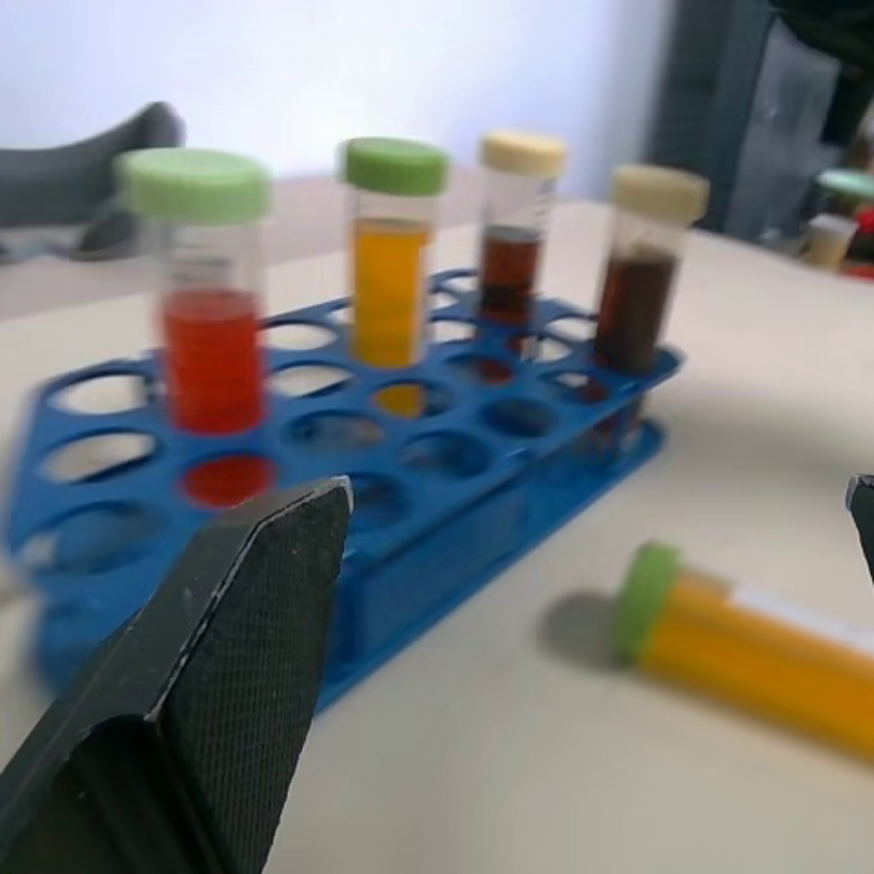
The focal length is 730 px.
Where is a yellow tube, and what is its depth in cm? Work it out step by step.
Location: (714, 638)
Opposite edges: (767, 715), (811, 619)
Span in the image = √((811 - 767)² + (715 - 619)²) = 106 px
Real span ≈ 3.1 cm
Depth = focal length · real span / span in the image = 730 · 3.1 / 106 = 21.3 cm
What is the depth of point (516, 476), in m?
0.23
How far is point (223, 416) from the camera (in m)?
0.21
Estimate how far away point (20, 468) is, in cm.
19.2
